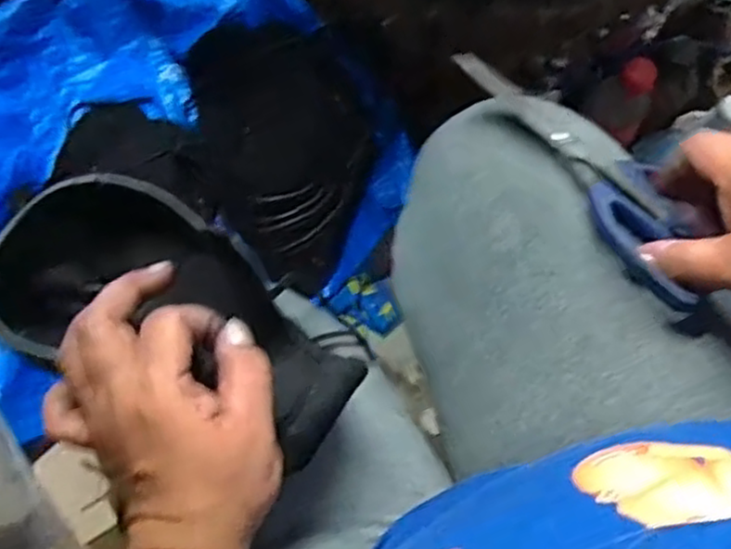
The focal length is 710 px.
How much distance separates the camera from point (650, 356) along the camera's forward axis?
13.89 inches

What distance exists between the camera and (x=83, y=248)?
0.426 meters

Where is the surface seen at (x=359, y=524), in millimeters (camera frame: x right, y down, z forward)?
(-3, 131, 376)

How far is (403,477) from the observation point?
0.404 m

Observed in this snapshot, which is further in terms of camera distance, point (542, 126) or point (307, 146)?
point (307, 146)

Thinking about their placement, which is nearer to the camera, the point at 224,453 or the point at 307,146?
the point at 224,453

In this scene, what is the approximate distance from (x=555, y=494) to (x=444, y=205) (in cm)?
19.8

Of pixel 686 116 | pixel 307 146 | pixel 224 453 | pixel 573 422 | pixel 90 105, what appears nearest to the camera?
pixel 224 453

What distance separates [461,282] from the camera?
405mm

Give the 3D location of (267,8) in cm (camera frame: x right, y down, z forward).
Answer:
(-10.5, -28.6, 77.0)

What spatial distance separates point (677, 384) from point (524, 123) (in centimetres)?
15.6

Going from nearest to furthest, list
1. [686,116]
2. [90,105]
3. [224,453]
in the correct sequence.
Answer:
[224,453] < [686,116] < [90,105]

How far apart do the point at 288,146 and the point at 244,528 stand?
53.1 centimetres

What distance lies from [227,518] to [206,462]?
0.026 m

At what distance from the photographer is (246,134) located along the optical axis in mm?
788

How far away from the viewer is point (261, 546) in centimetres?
35.0

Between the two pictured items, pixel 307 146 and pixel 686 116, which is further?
pixel 307 146

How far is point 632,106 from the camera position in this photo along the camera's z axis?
2.243 ft

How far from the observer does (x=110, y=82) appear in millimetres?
858

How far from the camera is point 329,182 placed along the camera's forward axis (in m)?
0.768

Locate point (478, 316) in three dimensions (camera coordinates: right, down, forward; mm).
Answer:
(63, 24, 401)

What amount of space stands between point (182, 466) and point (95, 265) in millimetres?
175
